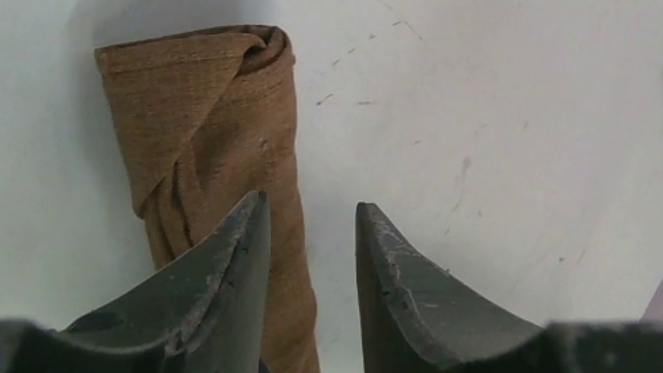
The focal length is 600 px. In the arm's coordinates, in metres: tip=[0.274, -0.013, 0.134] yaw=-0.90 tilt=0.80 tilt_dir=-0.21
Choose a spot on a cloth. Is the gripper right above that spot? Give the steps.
Cloth: at (200, 90)
Where the gripper would land: (143, 107)
Offset right in the picture ≈ 0.020 m
Offset up in the picture ≈ 0.004 m
Picture right, in the arm's axes = (cos(yaw), sin(yaw)) = (cos(-0.90), sin(-0.90)) = (0.622, -0.783)
Picture up, in the arm's axes = (-sin(yaw), cos(yaw)) = (0.783, 0.622)
Move = offset right * picture right + offset up * picture up = 0.020 * (0.622, -0.783) + 0.004 * (0.783, 0.622) = (0.016, -0.013) m
New position = tip + move = (0.274, -0.013) + (0.016, -0.013) = (0.290, -0.026) m
Distance to move = sqrt(0.016^2 + (-0.013)^2) = 0.021 m
Lined up (within 0.02 m)? 0.021 >= 0.02, so no
